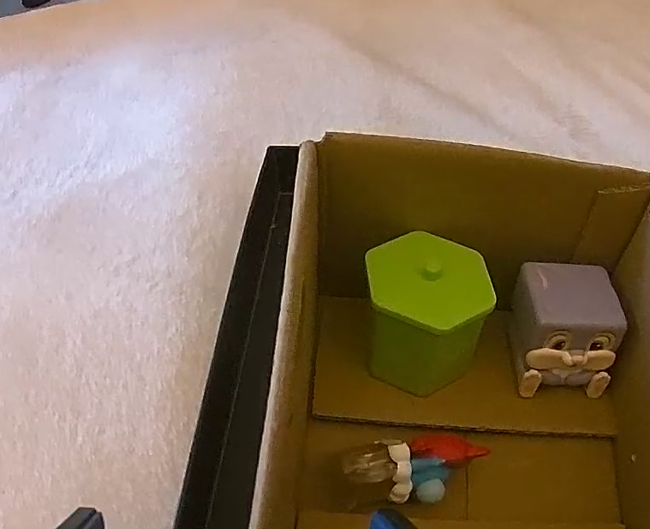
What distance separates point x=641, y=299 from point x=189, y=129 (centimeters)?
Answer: 33.4
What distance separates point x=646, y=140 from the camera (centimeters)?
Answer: 45.5
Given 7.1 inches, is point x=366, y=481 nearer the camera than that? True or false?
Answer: false
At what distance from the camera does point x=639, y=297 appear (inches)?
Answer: 10.2
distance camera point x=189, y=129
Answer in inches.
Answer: 18.2
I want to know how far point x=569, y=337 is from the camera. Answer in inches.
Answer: 10.2
